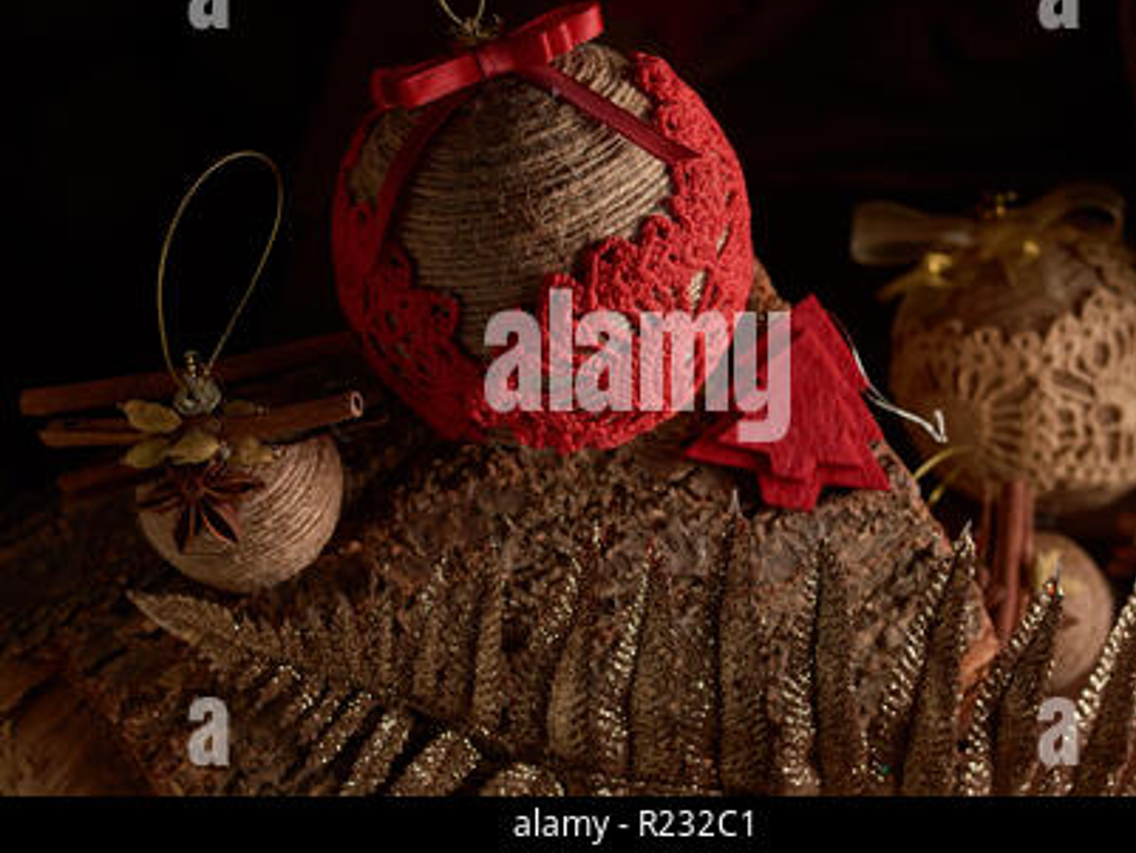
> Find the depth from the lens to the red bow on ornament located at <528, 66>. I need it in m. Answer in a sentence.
From where the picture was taken, the red bow on ornament located at <528, 66> is about 0.380 metres away.
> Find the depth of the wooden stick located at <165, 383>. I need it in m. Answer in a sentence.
From where the picture was taken, the wooden stick located at <165, 383> is about 0.414 metres away.
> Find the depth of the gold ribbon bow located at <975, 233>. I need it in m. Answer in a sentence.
From where the picture was taken, the gold ribbon bow located at <975, 233> is about 0.479 metres away.
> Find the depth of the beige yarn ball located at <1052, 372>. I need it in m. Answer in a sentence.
From where the picture was taken, the beige yarn ball located at <1052, 372> is about 0.460 metres away.
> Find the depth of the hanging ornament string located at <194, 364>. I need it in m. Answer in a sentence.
From where the picture was taken, the hanging ornament string located at <194, 364> is about 0.401 metres away.
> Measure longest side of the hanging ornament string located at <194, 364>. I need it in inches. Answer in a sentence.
The estimate for the length of the hanging ornament string located at <194, 364> is 2.2 inches.
